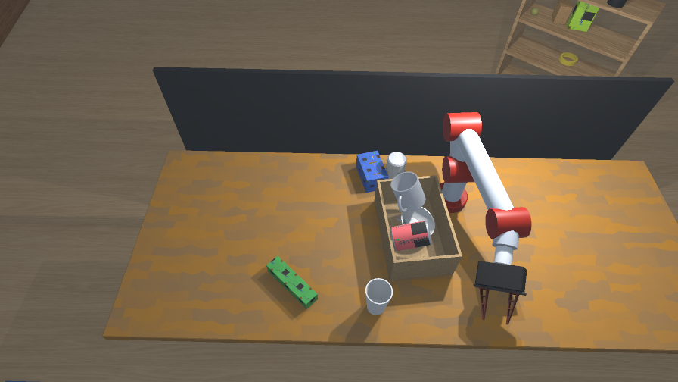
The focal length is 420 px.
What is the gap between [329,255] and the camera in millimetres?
1333

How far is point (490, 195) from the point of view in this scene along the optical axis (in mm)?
1194

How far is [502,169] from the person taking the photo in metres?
1.552

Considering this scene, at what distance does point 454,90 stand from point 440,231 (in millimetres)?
525

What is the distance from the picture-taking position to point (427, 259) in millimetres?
1194

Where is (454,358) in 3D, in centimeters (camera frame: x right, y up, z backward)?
(50.5, -73.0, -182.9)

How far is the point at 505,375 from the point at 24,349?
2097 mm

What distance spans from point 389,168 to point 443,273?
0.390 m

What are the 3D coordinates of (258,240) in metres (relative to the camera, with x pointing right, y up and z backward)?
(-0.263, -0.162, -1.364)

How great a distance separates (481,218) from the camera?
4.665ft

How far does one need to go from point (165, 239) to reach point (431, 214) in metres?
0.888

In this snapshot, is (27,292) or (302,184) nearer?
(302,184)

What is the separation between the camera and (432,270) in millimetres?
1255

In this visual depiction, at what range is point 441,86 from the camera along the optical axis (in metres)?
1.497

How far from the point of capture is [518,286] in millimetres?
1091

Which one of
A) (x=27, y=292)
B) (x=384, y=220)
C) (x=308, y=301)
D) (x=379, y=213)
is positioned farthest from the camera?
(x=27, y=292)

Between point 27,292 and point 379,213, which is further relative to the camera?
point 27,292
